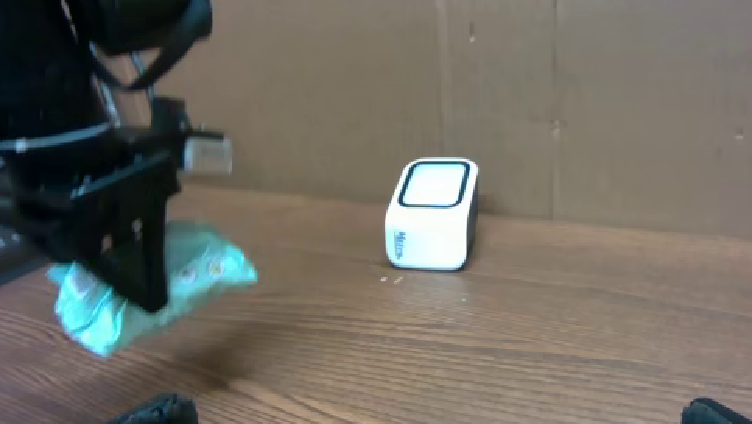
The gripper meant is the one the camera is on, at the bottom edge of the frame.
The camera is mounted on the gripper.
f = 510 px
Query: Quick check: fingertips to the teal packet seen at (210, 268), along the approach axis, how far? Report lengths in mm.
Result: ~233 mm
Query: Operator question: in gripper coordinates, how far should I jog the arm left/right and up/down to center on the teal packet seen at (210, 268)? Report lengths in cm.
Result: 15.9 cm left, 9.3 cm down
